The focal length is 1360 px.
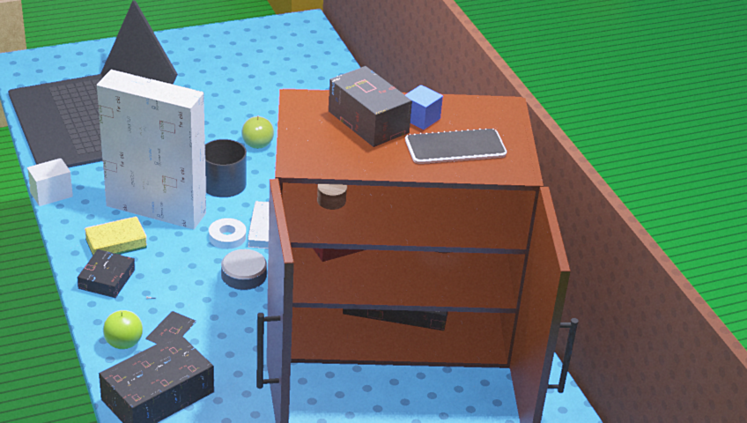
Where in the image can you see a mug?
(225,167)

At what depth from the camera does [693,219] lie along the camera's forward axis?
157.65 inches

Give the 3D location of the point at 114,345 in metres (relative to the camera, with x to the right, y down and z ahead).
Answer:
(-0.447, 0.231, 2.346)

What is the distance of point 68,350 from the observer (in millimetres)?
3425

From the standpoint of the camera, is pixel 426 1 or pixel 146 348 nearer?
pixel 146 348

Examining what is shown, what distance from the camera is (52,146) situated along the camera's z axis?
9.214 ft

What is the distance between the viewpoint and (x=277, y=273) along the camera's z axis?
2078mm

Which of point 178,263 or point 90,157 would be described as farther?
point 90,157

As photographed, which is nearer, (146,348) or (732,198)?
(146,348)

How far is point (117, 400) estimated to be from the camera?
2215mm

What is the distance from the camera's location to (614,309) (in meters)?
2.213

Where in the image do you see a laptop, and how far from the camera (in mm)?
(73, 101), 2942 mm

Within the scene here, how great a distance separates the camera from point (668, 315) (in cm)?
205.5

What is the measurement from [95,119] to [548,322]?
1.244 metres

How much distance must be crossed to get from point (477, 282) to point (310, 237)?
0.322m

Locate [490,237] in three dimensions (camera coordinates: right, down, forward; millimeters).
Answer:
(192, 43, 2243)

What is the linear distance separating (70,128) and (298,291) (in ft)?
2.672

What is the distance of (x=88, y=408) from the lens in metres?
3.274

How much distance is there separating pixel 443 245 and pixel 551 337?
0.845ft
